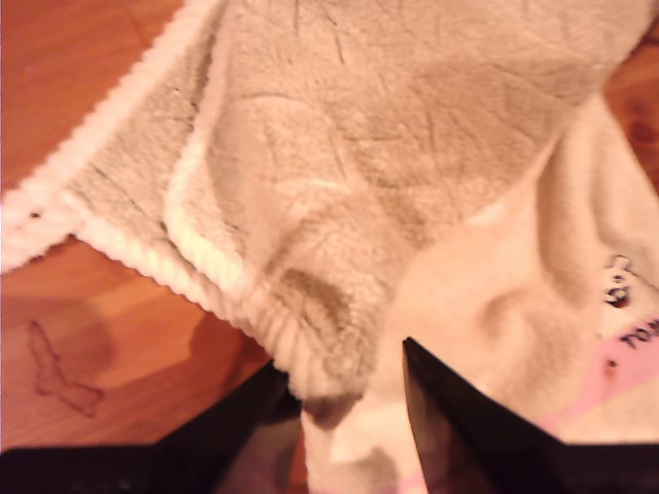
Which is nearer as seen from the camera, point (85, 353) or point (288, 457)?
point (288, 457)

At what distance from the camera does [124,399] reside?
166 millimetres

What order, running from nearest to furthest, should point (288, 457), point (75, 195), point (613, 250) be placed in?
point (288, 457), point (75, 195), point (613, 250)

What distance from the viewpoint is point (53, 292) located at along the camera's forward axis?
162mm

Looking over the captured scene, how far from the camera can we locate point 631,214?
20.6 centimetres

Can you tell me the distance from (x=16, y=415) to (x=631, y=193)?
25.7cm

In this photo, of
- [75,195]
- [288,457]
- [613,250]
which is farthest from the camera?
[613,250]

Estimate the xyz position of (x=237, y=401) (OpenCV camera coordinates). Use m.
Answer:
(-0.021, 0.030, 0.095)

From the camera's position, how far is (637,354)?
206 millimetres

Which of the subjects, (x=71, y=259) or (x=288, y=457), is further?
(x=71, y=259)

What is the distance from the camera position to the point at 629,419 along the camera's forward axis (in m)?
0.203

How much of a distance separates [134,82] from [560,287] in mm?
184

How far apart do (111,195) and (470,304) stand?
0.139 m

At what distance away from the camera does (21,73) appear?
16.2 cm

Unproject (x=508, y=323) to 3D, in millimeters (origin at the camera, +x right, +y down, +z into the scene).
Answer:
(67, 27, 187)

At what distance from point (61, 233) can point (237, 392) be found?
100mm

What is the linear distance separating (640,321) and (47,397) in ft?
0.782

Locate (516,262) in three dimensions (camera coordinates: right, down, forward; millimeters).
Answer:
(73, 3, 194)

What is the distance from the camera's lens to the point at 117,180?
0.533 ft

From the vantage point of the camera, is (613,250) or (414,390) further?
(613,250)

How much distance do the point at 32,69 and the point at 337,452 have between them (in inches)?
6.84

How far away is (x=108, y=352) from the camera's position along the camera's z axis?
165 millimetres

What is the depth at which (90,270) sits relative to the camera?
165mm
